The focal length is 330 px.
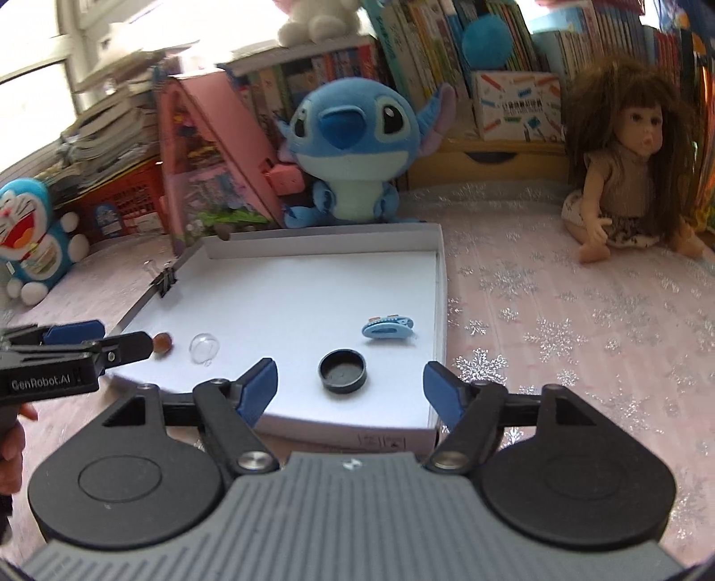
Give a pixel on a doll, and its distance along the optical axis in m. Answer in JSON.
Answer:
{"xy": [626, 179], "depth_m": 0.274}

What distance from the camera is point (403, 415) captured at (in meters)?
0.204

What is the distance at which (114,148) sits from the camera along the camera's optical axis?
0.418 metres

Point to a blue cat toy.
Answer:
[31, 237]

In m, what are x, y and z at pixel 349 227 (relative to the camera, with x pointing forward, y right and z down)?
(0.355, -0.005, -0.062)

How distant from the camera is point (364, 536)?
0.127 feet

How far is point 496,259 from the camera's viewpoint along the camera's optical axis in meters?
0.322

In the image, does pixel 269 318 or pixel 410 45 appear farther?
pixel 410 45

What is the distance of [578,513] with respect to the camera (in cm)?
3.5

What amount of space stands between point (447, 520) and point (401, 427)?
0.415 feet

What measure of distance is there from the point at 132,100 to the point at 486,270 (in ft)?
1.816

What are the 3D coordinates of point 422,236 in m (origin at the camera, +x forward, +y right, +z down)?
(0.341, 0.071, -0.051)

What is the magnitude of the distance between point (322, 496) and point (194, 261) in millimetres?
401

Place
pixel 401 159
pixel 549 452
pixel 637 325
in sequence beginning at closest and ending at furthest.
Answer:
pixel 549 452 < pixel 637 325 < pixel 401 159

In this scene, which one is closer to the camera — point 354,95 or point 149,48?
point 354,95

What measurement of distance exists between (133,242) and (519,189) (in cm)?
63.6

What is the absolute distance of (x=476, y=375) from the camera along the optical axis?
0.219 meters

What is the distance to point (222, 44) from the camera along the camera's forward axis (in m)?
0.495

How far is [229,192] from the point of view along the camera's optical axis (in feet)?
1.261
